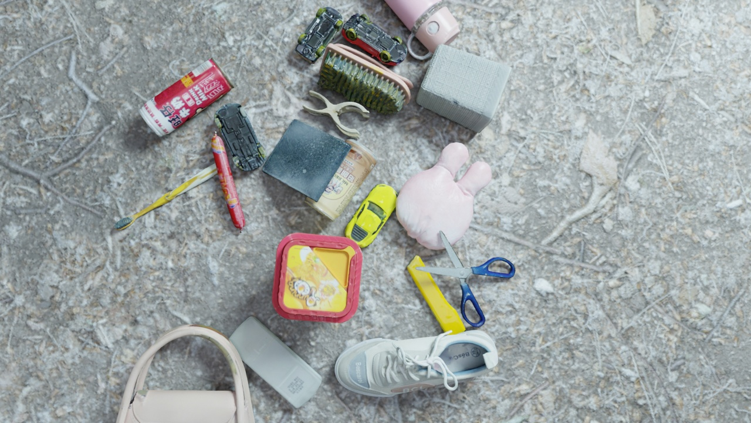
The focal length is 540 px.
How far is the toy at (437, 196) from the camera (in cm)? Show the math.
Opposite edges: (485, 162), (418, 243)
True span parallel to the image plane ≈ 15.9 cm
Apparent span = √((485 - 418)² + (243 - 162)²) = 105 px
Distance from the camera = focal length × true span / apparent span = 540 × 15.9 / 105 = 81.8 cm
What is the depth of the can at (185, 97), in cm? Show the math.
Opposite edges: (147, 124), (223, 72)
True span parallel to the image plane ≈ 13.7 cm
Apparent span = √((223 - 147)² + (124 - 72)²) = 92 px
Distance from the camera = focal length × true span / apparent span = 540 × 13.7 / 92 = 80.4 cm
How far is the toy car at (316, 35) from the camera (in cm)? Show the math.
Opposite edges: (336, 10), (303, 57)
True span parallel to the image plane ≈ 8.9 cm
Apparent span = √((336 - 303)² + (57 - 10)²) = 57 px
Distance from the camera = focal length × true span / apparent span = 540 × 8.9 / 57 = 84.3 cm
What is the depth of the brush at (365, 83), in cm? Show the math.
Opposite edges: (322, 60), (409, 101)
True span parallel to the image plane ≈ 14.6 cm
Apparent span = √((409 - 322)² + (101 - 60)²) = 96 px
Distance from the camera = focal length × true span / apparent span = 540 × 14.6 / 96 = 82.1 cm
